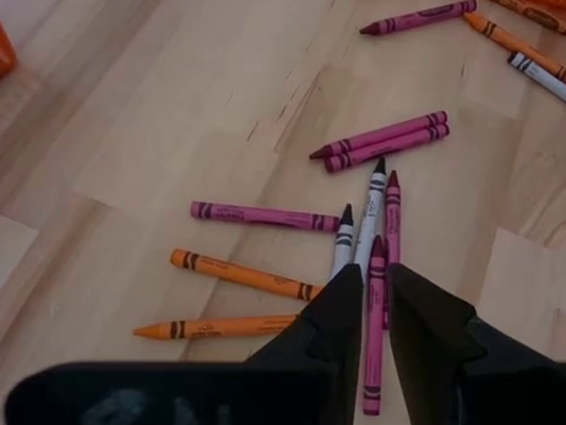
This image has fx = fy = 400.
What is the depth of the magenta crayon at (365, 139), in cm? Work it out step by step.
Actual span ≈ 9.2 cm
Edges: (309, 156), (446, 115)
Span in pixels = sqrt((446 - 309)^2 + (156 - 115)^2) = 143 px
Depth = focal length * actual span / span in pixels = 400 * 9.2 / 143 = 25.7 cm
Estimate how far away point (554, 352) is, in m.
0.226
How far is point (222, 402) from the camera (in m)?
0.034
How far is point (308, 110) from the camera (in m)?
0.245
